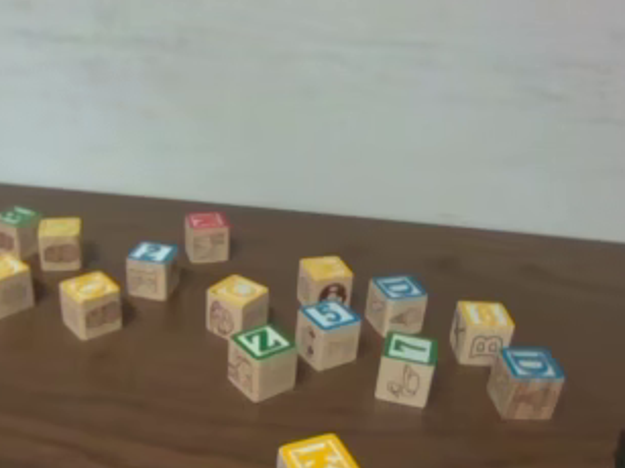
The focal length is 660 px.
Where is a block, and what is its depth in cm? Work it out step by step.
Position in the image: (526, 381)
Edge pixels: (490, 381), (563, 385)
Size in pixels = √((563 − 490)² + (385 − 381)²) = 73 px
Physical size ≈ 4.0 cm
Depth = focal length × physical size ÷ size in pixels = 660 × 4.0 ÷ 73 = 36.2 cm
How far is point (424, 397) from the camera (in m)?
0.383
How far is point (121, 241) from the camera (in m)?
0.552
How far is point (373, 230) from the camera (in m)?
0.598
